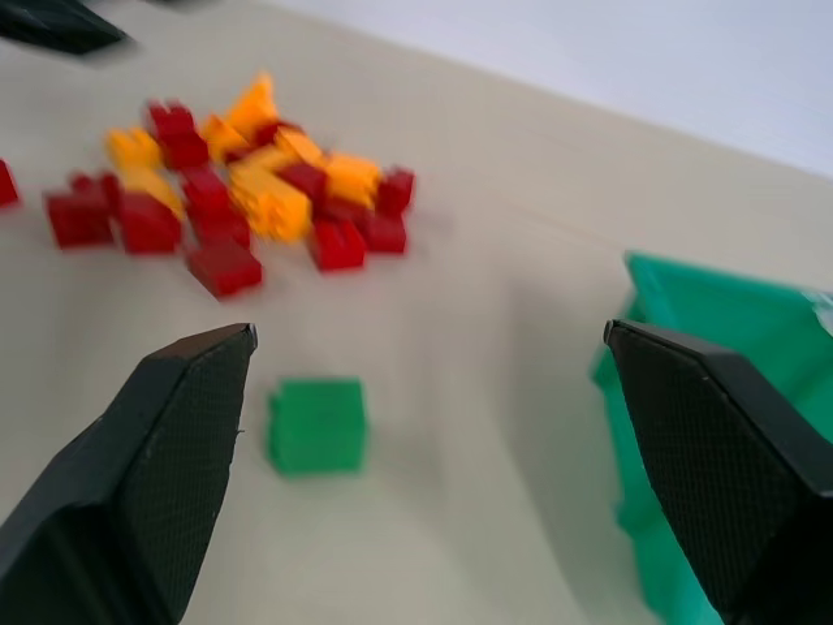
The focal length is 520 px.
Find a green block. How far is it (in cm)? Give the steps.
Location: (316, 423)
Edges: (316, 378), (316, 474)
Size in pixels = 474 - 378 = 96 px
Actual size ≈ 4.3 cm
Distance = focal length · actual size / size in pixels = 520 · 4.3 / 96 = 23.3 cm
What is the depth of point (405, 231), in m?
0.372
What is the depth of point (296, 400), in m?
0.224
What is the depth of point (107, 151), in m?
0.407
